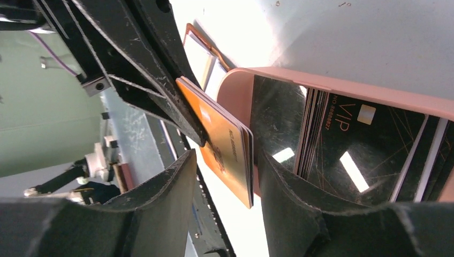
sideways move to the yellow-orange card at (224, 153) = 0.1cm left
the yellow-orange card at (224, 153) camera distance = 13.4cm
